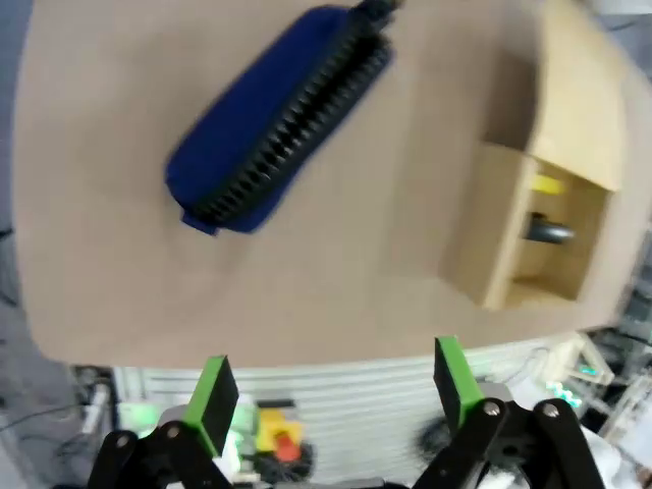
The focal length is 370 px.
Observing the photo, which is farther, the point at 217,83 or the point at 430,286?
the point at 430,286

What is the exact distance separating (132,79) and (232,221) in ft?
0.50

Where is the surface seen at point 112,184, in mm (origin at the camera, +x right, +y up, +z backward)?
(-190, 57, -282)

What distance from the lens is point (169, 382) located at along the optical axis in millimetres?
532

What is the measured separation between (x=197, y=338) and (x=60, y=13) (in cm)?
35.0

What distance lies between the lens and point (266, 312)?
0.39m

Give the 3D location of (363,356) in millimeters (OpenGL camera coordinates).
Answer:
(44, -139, -471)

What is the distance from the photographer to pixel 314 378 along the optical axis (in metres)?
0.63

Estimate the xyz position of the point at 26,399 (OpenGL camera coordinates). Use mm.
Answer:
(-1197, -591, -1013)

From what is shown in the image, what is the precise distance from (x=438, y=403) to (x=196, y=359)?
65.5 cm

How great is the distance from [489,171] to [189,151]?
0.32 meters

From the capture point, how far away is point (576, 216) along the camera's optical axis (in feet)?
1.63

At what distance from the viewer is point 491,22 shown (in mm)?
358

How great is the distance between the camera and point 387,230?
410 mm

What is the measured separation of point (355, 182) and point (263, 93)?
0.475 feet

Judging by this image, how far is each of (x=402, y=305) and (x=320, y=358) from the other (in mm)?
124

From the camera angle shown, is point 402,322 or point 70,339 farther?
point 402,322

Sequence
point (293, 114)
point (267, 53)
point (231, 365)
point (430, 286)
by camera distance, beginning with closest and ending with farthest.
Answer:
1. point (293, 114)
2. point (267, 53)
3. point (231, 365)
4. point (430, 286)

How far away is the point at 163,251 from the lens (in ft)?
1.06

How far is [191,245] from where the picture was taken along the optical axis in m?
0.33

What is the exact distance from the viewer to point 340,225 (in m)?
0.39

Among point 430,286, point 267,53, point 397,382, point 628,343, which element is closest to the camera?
point 267,53

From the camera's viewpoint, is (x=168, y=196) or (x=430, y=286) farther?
(x=430, y=286)
